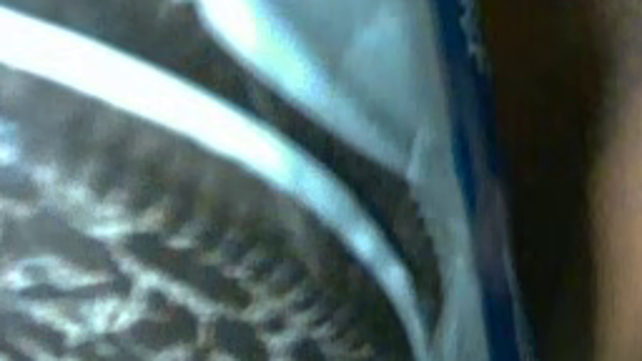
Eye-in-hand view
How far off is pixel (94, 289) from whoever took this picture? 2in
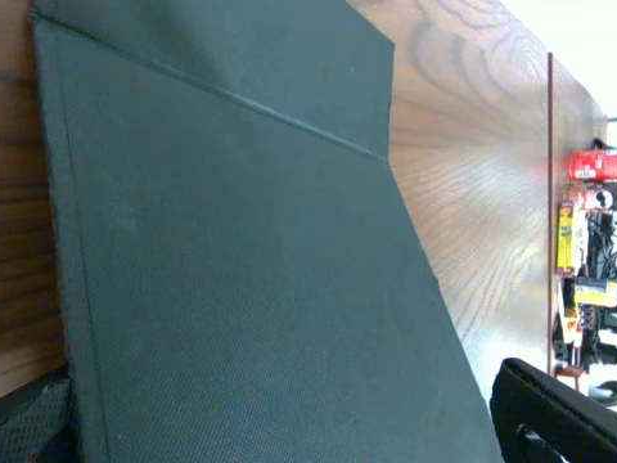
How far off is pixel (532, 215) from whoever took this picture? 25in
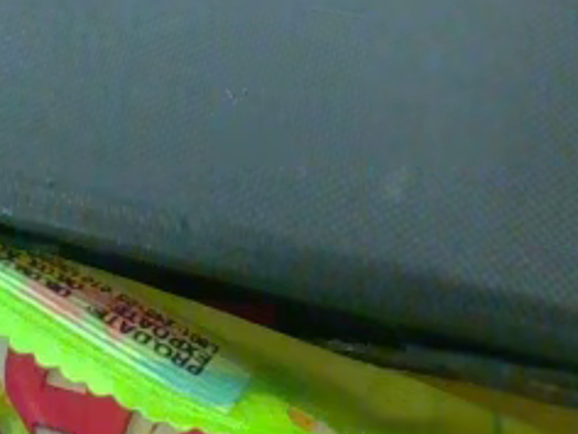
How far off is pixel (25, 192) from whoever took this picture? 4in
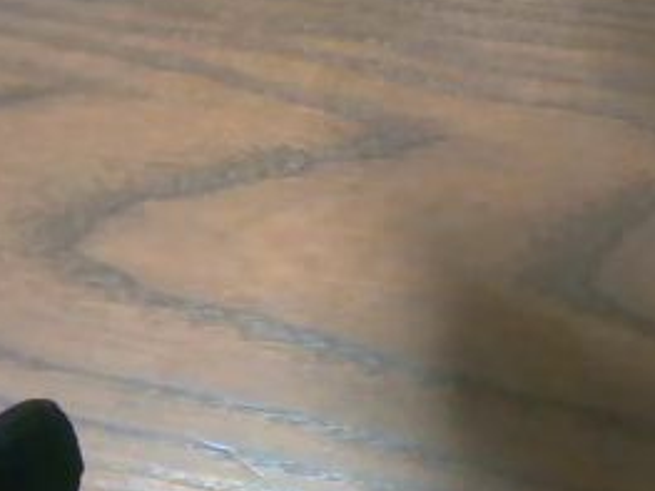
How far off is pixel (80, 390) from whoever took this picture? 9in
